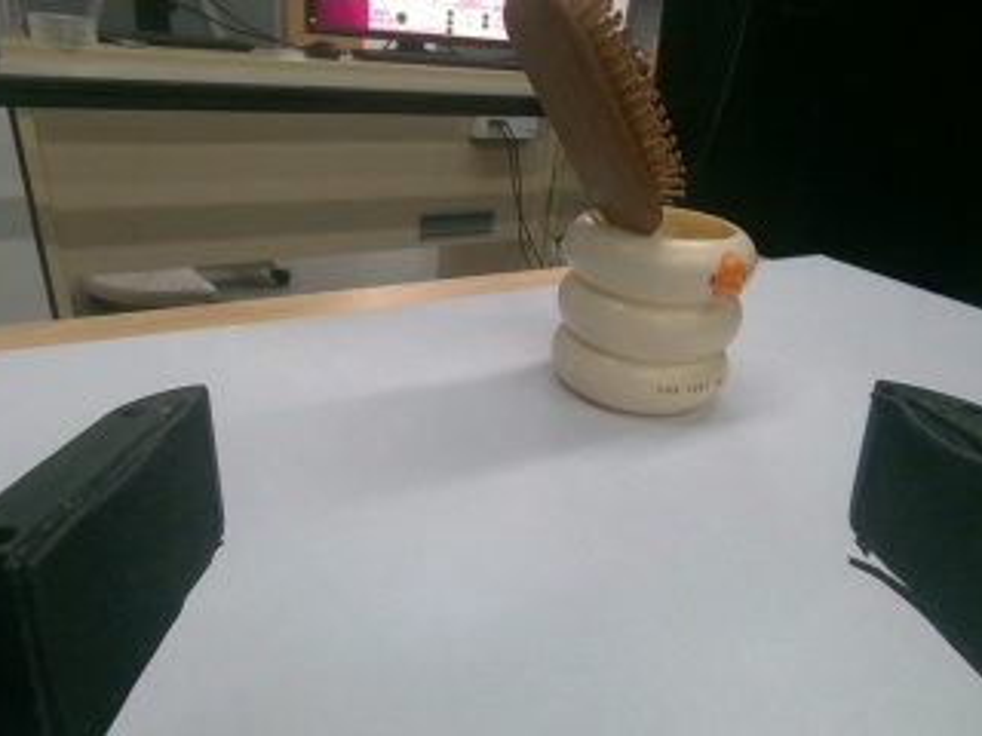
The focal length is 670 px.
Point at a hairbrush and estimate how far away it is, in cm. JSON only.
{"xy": [578, 53], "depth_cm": 27.9}
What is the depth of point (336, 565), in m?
0.250
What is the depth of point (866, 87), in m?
1.390
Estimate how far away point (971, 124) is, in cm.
122.0
